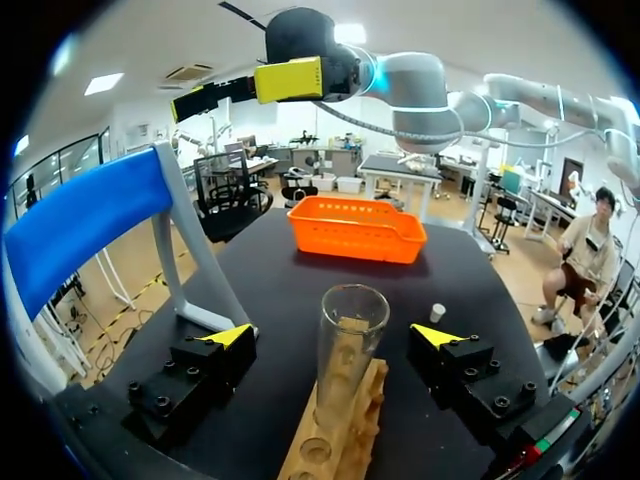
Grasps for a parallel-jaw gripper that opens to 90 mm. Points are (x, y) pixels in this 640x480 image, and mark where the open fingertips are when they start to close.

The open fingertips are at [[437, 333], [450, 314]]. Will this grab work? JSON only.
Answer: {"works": false, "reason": "slips"}

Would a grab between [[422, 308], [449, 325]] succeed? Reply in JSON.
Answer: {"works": true}

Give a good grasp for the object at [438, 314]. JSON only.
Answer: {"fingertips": [[423, 312], [445, 322]]}

